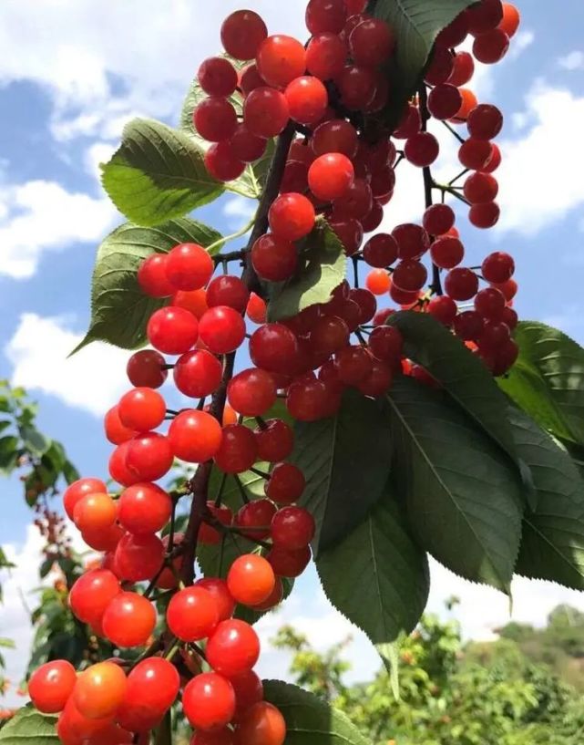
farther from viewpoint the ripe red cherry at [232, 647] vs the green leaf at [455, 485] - the green leaf
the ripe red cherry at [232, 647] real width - 2.0 centimeters
